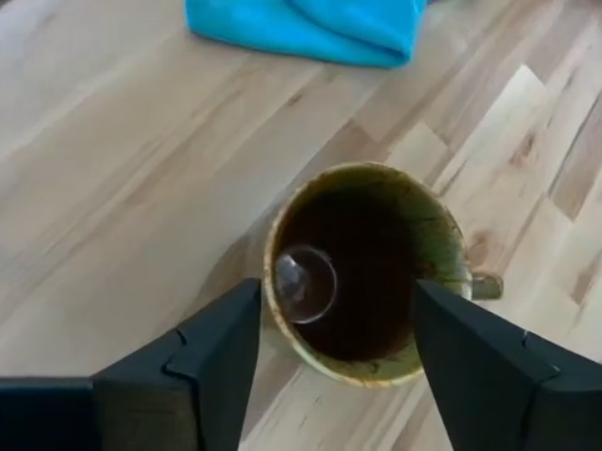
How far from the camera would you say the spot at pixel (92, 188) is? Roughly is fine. I'd estimate 255 mm.
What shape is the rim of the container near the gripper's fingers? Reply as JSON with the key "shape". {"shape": "round"}
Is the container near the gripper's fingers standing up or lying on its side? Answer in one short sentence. It is standing upright.
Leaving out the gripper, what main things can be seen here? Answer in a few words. a mug, a cloth, a wooden surface
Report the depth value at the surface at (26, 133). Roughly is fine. The camera is 250 mm from the surface at (26, 133).
